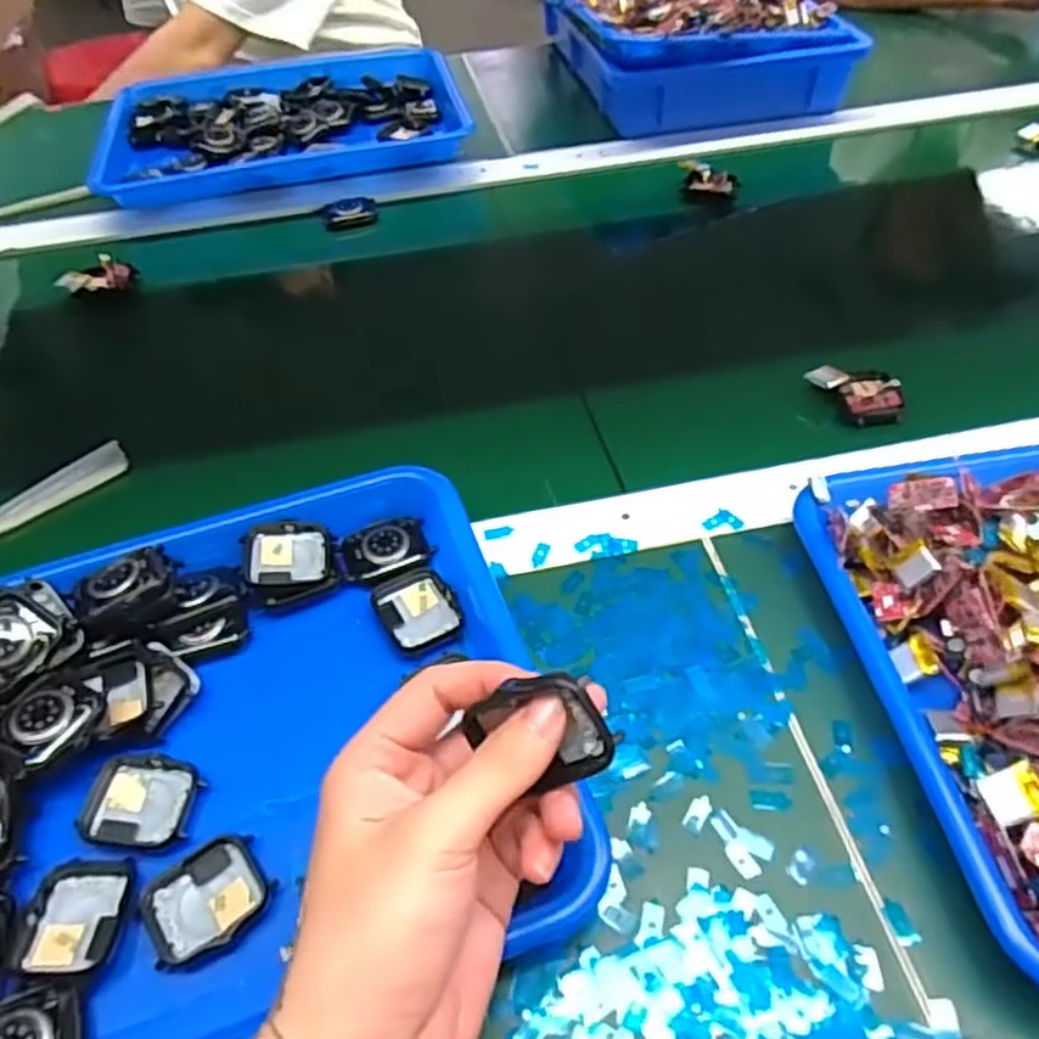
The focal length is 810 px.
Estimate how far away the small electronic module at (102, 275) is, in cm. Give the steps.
Endpoints: (54, 282), (139, 273)
True size: about 6.7 cm
Size in pixels = sqrt((139 - 54)^2 + (282 - 273)^2) = 85 px
Distance = focal length * true size / size in pixels = 810 * 6.7 / 85 = 63.8 cm
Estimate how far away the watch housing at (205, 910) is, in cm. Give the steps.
Endpoints: (146, 931), (265, 874)
True size: about 5.2 cm
Size in pixels = sqrt((265 - 146)^2 + (931 - 874)^2) = 132 px
Distance = focal length * true size / size in pixels = 810 * 5.2 / 132 = 31.9 cm
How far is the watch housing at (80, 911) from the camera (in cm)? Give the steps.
Endpoints: (15, 970), (132, 865)
True size: about 6.1 cm
Size in pixels = sqrt((132 - 15)^2 + (970 - 865)^2) = 157 px
Distance = focal length * true size / size in pixels = 810 * 6.1 / 157 = 31.5 cm
